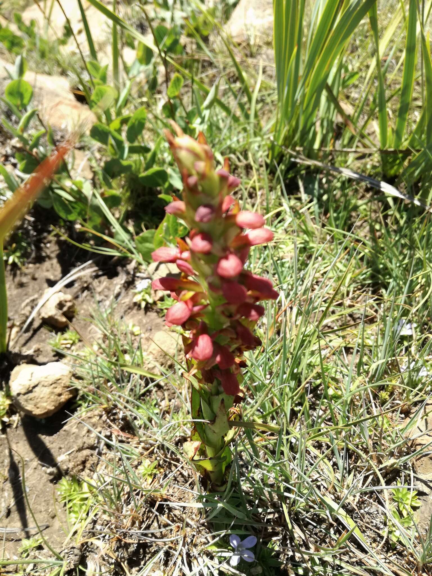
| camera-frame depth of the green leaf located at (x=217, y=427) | 30.7 centimeters. |
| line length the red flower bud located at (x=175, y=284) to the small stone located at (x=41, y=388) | 21.3 centimeters. |
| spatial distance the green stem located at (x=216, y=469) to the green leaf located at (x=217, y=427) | 5.1 centimeters. |
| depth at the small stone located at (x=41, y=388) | 43.3 centimeters. |
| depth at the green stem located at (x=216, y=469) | 34.3 centimeters. |
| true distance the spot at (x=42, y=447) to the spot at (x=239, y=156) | 34.0 centimeters. |
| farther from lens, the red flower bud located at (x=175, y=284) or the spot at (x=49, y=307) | The spot at (x=49, y=307). |
